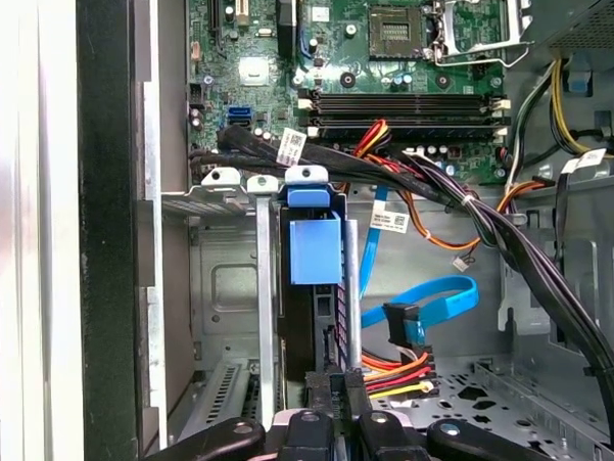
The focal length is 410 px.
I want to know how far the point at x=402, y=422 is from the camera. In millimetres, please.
Approx. 114 mm.
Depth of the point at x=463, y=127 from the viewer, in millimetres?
Approx. 285 mm.
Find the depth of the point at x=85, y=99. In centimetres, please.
Approx. 14.3 cm.
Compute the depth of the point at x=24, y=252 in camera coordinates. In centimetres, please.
Approx. 30.7 cm.
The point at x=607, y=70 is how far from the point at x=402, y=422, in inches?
Approx. 14.3 in.
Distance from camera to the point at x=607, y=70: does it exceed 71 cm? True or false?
False.
